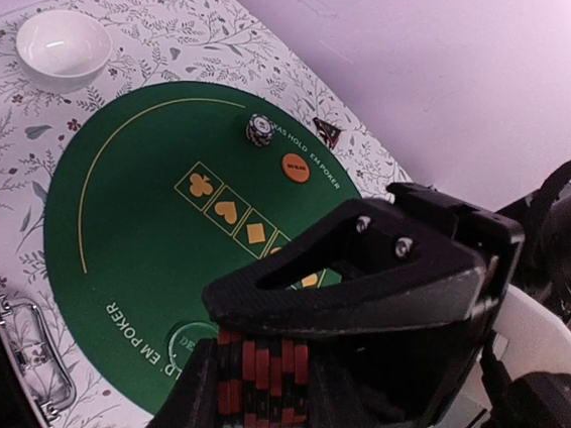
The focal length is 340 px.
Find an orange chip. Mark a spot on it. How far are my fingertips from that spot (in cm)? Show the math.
Where the fingertips would meet: pixel (263, 355), depth ≈ 9.4 cm
Orange chip: pixel (296, 168), depth ≈ 51.8 cm
Forward = object depth − fingertip depth = 51.8 − 9.4 = 42.4 cm
Right of the fingertips ≈ 5.1 cm
Down from the fingertips ≈ -7.2 cm
Distance = √(forward² + right² + down²) = √(42.4² + 5.1² + (-7.2)²) = 43.3 cm
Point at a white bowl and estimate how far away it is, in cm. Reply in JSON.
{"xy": [65, 48], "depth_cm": 35.9}
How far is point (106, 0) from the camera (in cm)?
47.9
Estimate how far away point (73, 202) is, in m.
0.32
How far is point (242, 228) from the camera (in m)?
0.42
